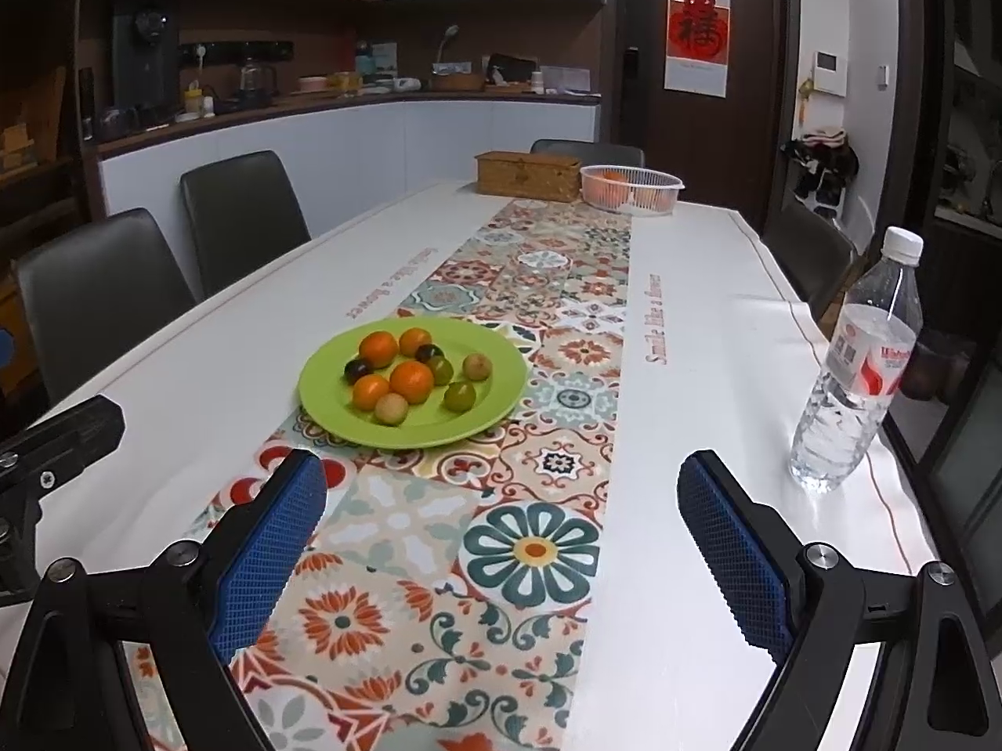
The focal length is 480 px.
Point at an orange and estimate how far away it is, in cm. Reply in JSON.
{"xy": [410, 378], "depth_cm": 42.5}
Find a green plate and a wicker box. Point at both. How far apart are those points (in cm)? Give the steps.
Green plate: pixel (323, 389), depth ~ 43.5 cm
Wicker box: pixel (505, 173), depth ~ 118.8 cm
Offset in the image plane ~ 46.5 cm
Depth offset = 118.8 - 43.5 = 75.3 cm
Distance = sqrt(offset in the image plane**2 + depth offset**2) = sqrt(46.5**2 + 75.3**2) = 88.5 cm
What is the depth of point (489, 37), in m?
2.13
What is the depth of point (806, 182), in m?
1.87
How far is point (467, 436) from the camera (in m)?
0.41
